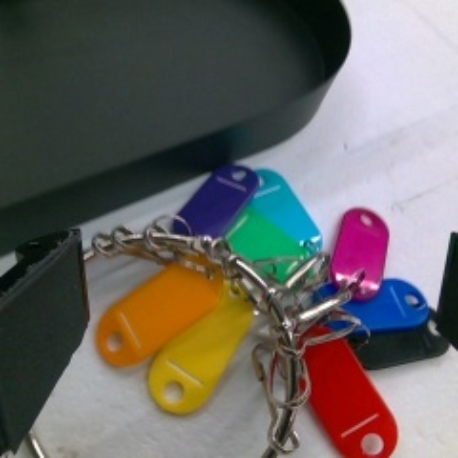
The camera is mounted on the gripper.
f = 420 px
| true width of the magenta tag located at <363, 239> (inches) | 0.8 |
